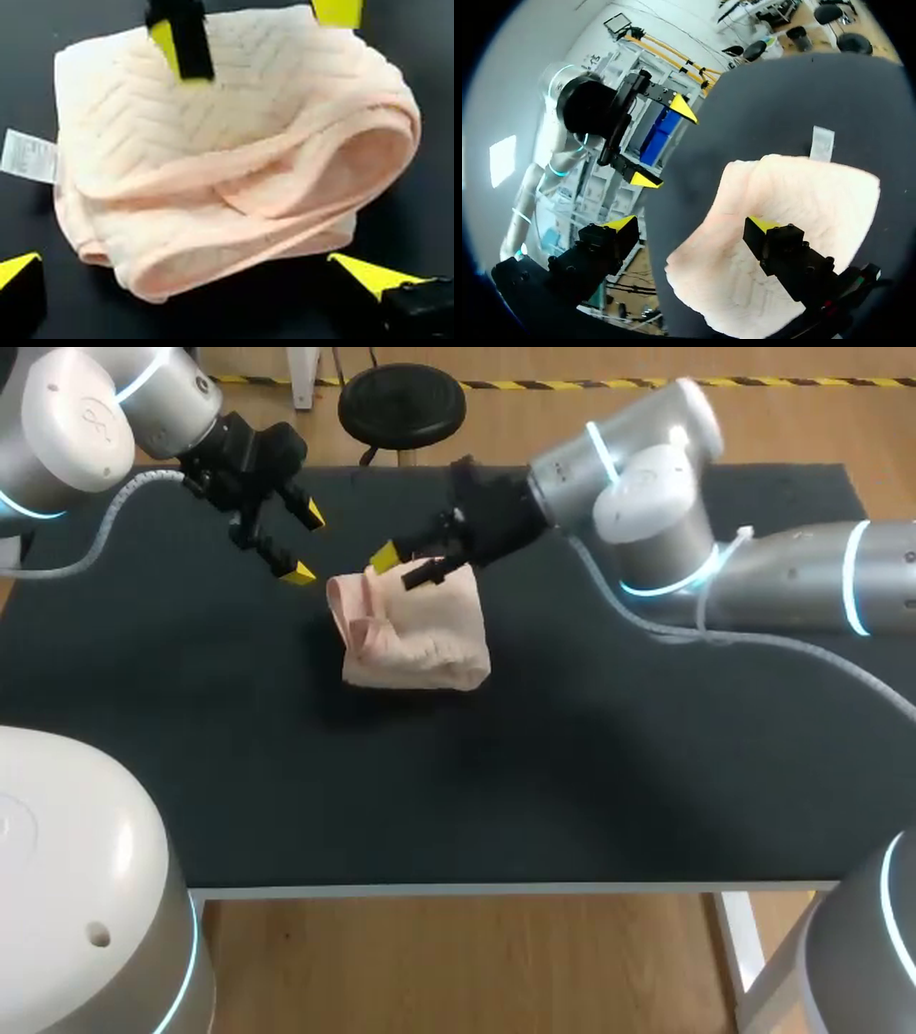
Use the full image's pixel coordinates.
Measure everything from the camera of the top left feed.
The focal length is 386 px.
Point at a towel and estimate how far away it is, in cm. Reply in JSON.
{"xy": [218, 149], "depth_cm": 19.4}
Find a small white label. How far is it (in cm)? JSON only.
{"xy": [26, 156], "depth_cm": 24.0}
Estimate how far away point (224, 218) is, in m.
0.181
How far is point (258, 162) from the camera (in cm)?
18.7
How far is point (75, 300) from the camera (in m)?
0.214
